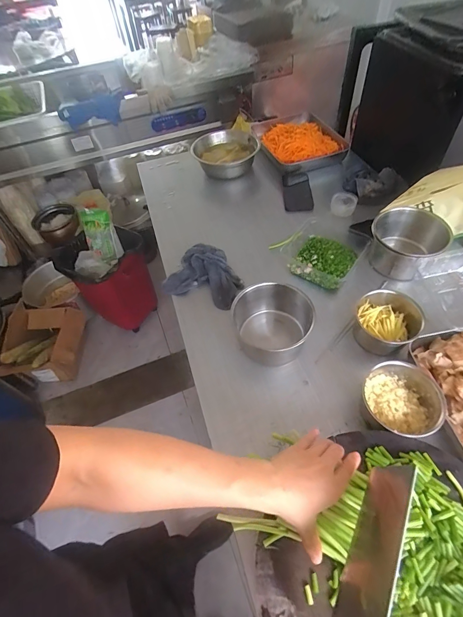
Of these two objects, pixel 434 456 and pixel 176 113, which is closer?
pixel 434 456

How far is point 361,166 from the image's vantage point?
0.927 meters

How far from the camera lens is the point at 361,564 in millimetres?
372

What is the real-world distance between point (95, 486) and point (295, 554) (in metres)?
0.281

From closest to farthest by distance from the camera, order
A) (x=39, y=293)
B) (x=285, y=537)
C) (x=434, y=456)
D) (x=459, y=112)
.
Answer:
(x=285, y=537) → (x=434, y=456) → (x=459, y=112) → (x=39, y=293)

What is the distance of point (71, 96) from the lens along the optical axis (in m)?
1.573

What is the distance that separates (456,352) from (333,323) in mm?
218

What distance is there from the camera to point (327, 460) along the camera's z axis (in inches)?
15.71

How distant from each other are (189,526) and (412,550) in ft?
3.209

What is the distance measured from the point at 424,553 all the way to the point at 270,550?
0.592ft

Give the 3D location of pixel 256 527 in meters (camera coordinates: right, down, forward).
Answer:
(0.033, 0.285, 0.416)

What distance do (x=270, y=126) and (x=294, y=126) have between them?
0.123 m

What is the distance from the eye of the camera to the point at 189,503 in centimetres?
31.8

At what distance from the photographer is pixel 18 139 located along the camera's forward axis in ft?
4.303

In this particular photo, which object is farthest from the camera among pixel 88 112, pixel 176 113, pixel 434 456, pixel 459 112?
pixel 176 113

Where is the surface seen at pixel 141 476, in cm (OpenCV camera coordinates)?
(-8.3, 15.5, 29.6)

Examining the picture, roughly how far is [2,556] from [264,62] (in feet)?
6.194

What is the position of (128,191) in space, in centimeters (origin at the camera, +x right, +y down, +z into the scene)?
(-64.6, -73.1, 200.1)

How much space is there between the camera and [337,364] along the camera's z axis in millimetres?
618

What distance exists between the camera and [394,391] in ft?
1.745

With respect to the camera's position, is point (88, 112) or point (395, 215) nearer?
point (395, 215)

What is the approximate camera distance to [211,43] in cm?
144.4
